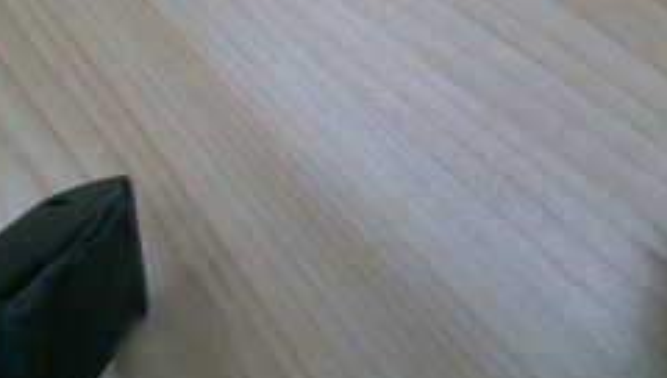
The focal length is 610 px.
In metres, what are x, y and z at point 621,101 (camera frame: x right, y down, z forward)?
(0.054, -0.016, 0.109)

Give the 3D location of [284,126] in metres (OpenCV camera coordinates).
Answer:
(-0.009, -0.012, 0.112)

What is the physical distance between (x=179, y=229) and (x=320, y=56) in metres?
0.042

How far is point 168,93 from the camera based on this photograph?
11.6 centimetres

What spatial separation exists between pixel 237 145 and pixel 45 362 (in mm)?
55

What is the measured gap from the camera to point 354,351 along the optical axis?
0.310 ft

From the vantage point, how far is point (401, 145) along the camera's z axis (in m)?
0.108

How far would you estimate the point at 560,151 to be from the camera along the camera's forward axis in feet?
0.347

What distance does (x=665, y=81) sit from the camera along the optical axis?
0.110m

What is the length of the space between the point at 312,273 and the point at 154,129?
0.041 m

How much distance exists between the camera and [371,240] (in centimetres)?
10.2

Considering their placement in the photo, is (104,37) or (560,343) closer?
(560,343)

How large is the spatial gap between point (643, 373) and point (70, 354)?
79mm

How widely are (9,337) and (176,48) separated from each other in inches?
2.96

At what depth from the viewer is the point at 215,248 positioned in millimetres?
103

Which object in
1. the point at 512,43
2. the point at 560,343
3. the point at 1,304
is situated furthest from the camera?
the point at 512,43

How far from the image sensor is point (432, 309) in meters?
0.096

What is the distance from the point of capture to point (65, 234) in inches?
2.64

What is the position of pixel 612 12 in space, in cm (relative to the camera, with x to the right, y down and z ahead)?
(5.7, -3.6, 11.8)

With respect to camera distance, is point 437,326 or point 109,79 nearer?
point 437,326

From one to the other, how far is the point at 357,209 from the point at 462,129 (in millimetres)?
25

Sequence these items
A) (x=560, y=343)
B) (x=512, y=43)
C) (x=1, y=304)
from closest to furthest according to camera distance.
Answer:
(x=1, y=304)
(x=560, y=343)
(x=512, y=43)
